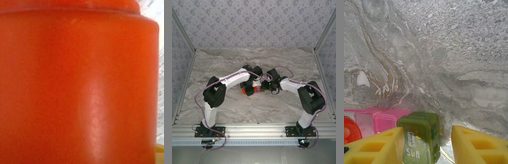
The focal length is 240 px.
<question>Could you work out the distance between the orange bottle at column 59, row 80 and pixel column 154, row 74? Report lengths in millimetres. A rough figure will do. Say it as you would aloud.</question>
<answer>Twenty-seven millimetres</answer>
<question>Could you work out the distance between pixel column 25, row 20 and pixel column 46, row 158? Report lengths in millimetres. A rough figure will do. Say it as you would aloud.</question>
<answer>Thirty-one millimetres</answer>
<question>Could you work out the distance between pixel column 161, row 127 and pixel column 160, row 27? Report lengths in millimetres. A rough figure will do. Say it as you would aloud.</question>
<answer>Seventy millimetres</answer>
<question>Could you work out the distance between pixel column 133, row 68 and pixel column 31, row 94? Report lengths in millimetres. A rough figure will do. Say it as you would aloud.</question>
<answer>Twenty-four millimetres</answer>
